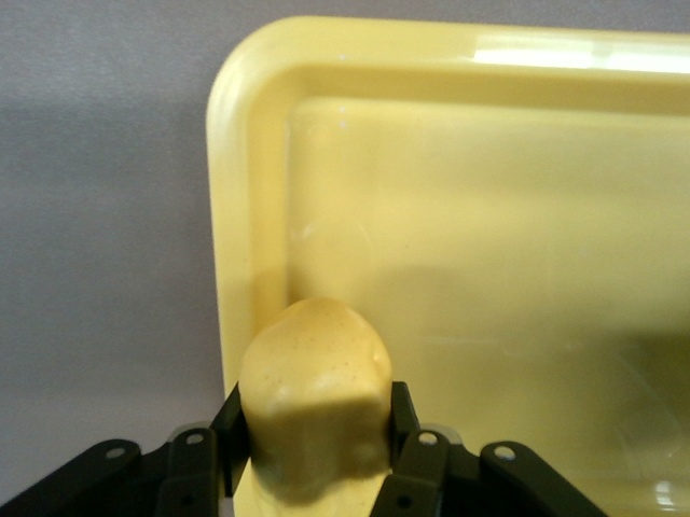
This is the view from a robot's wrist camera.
depth of the surface at 29,299 ... 0.201 metres
depth of the potato at 313,393 ... 0.119 metres
depth of the surface at 64,308 ... 0.202 metres
depth of the surface at 546,490 ... 0.094 metres
depth of the surface at 123,155 ... 0.176 metres
depth of the surface at 625,331 ... 0.190 metres
camera depth of the surface at 394,222 ... 0.175 metres
depth at the surface at 454,199 ... 0.171 metres
